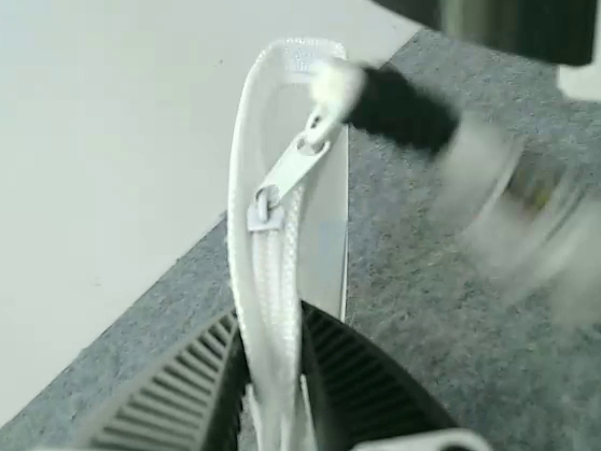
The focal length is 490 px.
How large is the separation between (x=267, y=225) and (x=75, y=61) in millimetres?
397

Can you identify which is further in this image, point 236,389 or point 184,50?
point 184,50

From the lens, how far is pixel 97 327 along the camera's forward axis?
56.3cm

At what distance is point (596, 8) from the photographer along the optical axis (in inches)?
2.93

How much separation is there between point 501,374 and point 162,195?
380 millimetres

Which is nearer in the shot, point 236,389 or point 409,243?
point 236,389

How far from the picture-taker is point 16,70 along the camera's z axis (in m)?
0.41

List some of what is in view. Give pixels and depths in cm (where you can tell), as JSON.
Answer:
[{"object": "small white zipper slider", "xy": [264, 210]}, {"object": "pouch", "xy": [279, 275], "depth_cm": 10.9}]

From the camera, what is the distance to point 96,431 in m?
0.08

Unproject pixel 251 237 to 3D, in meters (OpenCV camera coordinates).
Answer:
(-0.011, 0.003, 0.110)

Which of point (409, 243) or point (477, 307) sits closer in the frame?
point (477, 307)

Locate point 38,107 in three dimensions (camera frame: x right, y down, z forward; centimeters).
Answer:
(-23.1, -10.4, 43.3)

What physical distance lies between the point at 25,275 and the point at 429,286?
15.44 inches

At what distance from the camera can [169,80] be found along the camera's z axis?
1.540ft

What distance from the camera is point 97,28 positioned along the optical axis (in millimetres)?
421

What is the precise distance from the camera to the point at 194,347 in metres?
0.10

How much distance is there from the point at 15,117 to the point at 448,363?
15.95 inches

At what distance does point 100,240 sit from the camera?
0.52 metres
